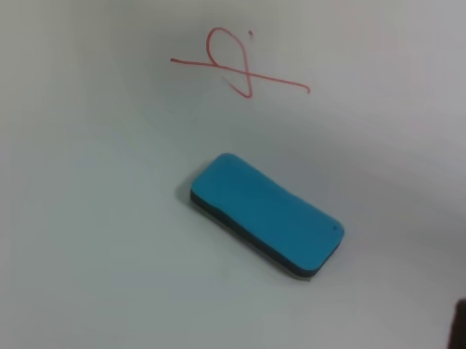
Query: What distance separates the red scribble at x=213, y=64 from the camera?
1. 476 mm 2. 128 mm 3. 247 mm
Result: 1.
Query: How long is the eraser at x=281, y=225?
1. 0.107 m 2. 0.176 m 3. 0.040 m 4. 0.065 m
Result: 1.
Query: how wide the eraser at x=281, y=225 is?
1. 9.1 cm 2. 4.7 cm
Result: 2.
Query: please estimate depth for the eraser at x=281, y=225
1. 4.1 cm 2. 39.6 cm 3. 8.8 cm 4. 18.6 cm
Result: 2.
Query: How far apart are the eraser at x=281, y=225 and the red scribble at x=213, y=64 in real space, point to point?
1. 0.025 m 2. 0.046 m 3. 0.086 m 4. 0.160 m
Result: 4.
